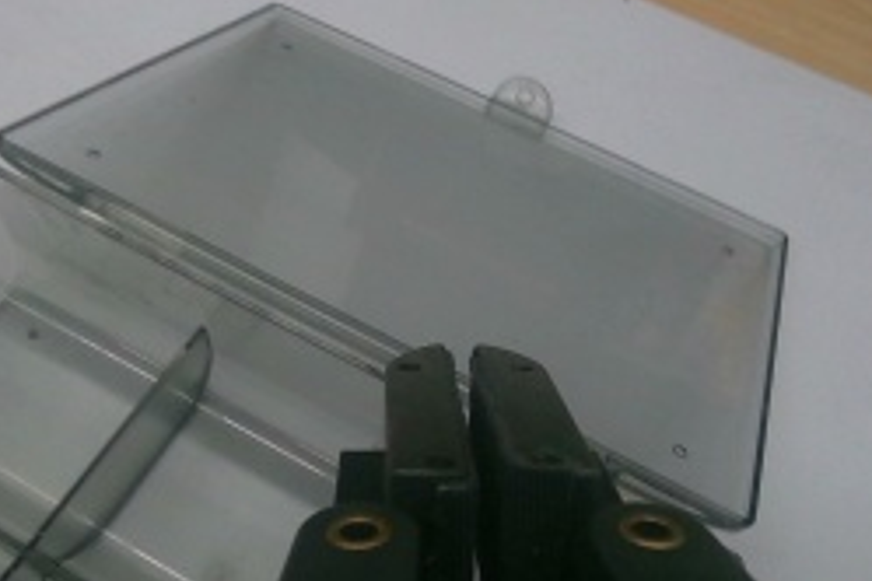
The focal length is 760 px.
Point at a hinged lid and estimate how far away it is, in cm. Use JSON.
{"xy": [379, 197], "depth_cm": 22.8}
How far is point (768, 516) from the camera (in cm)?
19.4
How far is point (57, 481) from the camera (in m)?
0.178
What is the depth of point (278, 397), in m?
0.189
